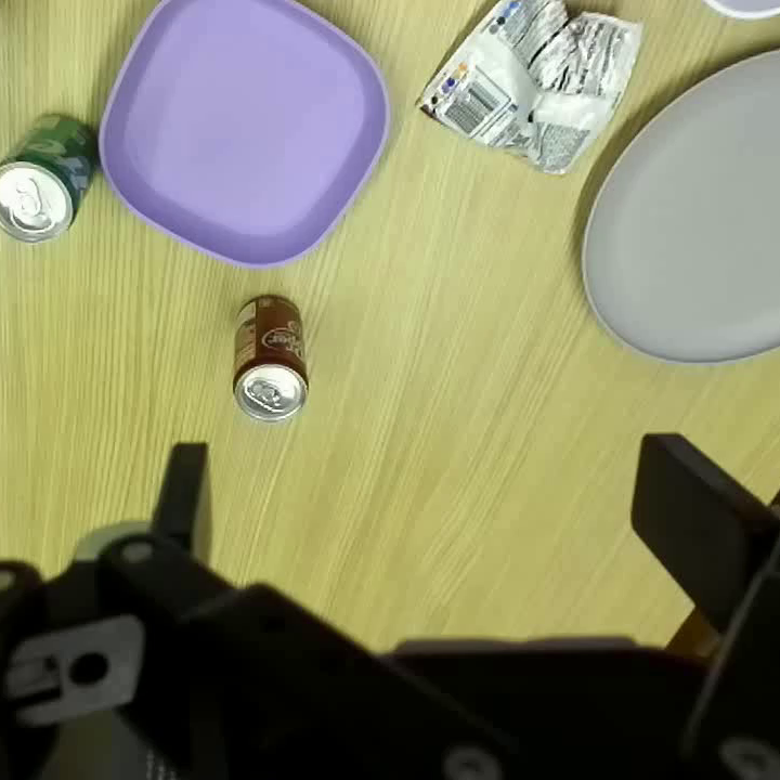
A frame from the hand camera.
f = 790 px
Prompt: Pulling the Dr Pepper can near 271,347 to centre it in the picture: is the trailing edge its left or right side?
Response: left

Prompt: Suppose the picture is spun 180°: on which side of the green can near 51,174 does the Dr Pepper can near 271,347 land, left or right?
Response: left

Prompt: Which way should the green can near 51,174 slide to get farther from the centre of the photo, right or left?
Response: left

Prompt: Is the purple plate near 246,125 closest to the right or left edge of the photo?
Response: left

